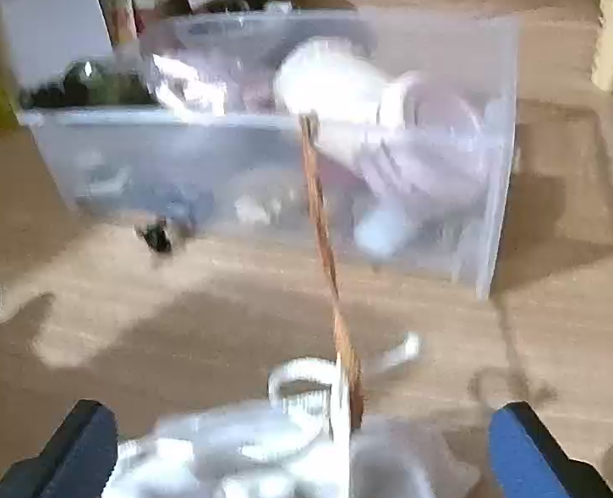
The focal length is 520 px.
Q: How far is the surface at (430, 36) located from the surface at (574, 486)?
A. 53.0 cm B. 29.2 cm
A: B
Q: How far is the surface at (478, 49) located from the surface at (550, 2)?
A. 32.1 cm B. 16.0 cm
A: B
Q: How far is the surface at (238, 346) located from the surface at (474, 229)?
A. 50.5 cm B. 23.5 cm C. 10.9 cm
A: C
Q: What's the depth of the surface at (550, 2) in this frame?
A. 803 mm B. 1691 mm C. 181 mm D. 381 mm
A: D
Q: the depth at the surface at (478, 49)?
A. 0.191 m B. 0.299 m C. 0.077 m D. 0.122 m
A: B
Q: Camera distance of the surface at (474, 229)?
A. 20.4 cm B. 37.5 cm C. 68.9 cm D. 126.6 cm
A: A
